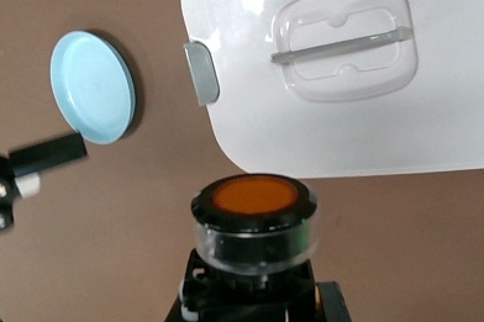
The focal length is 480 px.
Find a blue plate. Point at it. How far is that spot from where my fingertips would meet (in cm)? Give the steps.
Where the fingertips would meet: at (261, 305), depth ~ 16.4 cm
Blue plate: at (90, 77), depth ~ 79.6 cm
Ahead = object depth - fingertip depth = 79.6 - 16.4 = 63.2 cm
Right of the fingertips ~ -32.7 cm
Down from the fingertips ~ -15.1 cm
Straight-line distance = sqrt(ahead**2 + right**2 + down**2) = sqrt(63.2**2 + (-32.7)**2 + (-15.1)**2) = 72.7 cm
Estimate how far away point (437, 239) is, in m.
0.589
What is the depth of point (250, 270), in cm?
12.3
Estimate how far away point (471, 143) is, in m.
0.383
